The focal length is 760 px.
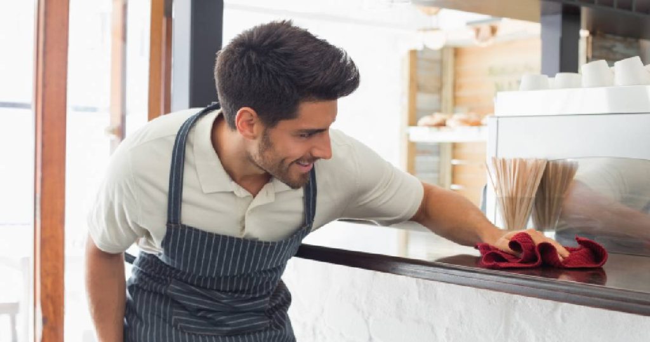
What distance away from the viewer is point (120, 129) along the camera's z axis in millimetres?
3270

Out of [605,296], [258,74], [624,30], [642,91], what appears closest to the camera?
[605,296]

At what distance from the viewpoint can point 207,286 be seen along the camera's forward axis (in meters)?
1.73

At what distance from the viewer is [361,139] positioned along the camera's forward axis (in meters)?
7.12

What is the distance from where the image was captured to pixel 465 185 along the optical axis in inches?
295

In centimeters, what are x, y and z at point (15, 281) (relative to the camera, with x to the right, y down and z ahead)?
(-122, 44, 301)

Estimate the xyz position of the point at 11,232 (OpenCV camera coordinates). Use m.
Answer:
(-1.24, 0.24, 2.99)

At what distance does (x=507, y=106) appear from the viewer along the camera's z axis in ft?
9.41

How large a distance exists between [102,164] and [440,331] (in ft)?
6.15

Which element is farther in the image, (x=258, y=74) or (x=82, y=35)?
(x=82, y=35)

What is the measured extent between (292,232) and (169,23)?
1.69 meters

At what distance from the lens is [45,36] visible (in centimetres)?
285

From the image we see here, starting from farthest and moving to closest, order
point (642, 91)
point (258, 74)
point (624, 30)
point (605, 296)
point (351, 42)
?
point (351, 42) → point (624, 30) → point (642, 91) → point (258, 74) → point (605, 296)

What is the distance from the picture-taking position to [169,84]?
10.4 ft

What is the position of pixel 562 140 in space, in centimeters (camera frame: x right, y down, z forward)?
(85, -11, 271)

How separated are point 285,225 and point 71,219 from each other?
1567 mm

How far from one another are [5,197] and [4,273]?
302 millimetres

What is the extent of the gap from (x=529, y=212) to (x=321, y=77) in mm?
685

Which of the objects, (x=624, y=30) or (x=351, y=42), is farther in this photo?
(x=351, y=42)

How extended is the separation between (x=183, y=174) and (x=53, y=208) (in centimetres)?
144

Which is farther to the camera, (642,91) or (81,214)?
(81,214)

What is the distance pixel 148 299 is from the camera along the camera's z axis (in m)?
1.78

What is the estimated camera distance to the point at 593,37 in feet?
12.2
